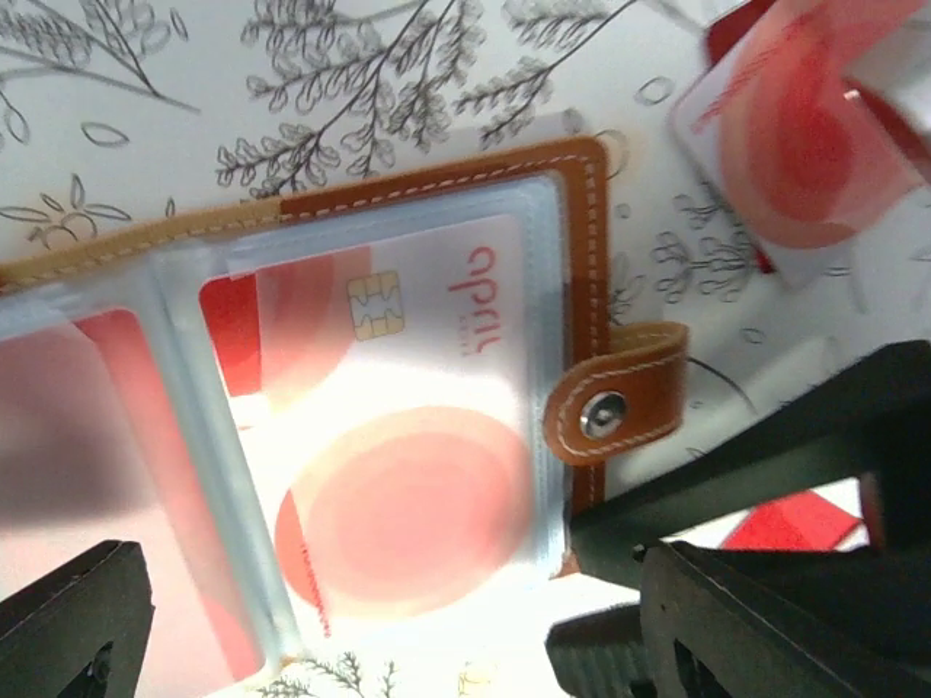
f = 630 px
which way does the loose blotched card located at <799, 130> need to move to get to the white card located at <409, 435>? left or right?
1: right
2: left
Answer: 2
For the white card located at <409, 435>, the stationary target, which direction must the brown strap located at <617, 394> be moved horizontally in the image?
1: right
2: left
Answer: 2
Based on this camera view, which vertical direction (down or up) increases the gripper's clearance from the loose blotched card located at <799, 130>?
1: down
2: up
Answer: 1
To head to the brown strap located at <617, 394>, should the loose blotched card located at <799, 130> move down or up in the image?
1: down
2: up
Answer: 1
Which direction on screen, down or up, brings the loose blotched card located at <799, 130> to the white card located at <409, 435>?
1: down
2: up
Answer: 1
